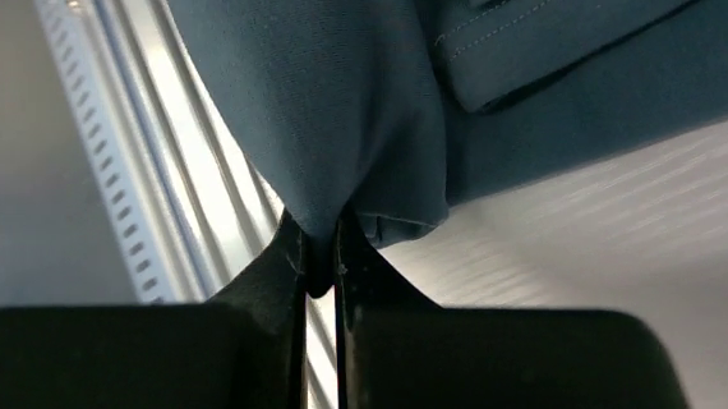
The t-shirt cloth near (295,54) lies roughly 0.053m from the fingertips.
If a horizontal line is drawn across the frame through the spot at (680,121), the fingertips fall below it.
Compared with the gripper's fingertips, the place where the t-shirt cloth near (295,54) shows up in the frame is higher.
